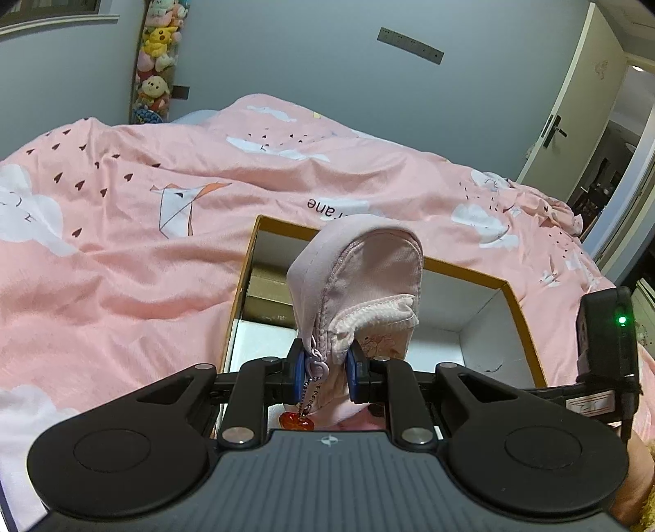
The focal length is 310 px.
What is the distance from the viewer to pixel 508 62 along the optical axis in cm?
140.6

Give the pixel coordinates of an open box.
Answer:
(516, 298)

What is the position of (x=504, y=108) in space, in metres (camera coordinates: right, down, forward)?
(1.204, -1.136, 1.618)

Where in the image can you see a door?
[573, 110]

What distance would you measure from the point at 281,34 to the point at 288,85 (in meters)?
0.35

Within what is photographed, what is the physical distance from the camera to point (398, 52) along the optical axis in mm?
1477

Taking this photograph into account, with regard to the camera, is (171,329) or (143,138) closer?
(171,329)

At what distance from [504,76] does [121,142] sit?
218.0 centimetres

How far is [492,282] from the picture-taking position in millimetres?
330

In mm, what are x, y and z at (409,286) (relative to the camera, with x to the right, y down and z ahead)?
(42, 7, 154)

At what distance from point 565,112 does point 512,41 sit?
58.8 centimetres

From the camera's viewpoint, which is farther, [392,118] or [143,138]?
[392,118]

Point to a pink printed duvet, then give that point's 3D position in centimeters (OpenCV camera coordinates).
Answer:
(136, 229), at (-22.7, -5.2, 30.6)

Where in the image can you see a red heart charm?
(295, 421)

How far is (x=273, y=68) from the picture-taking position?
1536 mm

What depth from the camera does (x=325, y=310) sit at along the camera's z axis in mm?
131

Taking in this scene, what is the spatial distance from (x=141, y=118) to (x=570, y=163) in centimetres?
300.2

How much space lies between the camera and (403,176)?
59.4cm

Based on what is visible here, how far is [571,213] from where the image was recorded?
41.96 inches

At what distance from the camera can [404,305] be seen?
151 mm

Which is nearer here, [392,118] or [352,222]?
[352,222]

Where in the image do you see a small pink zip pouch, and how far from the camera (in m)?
(359, 281), 0.139 m
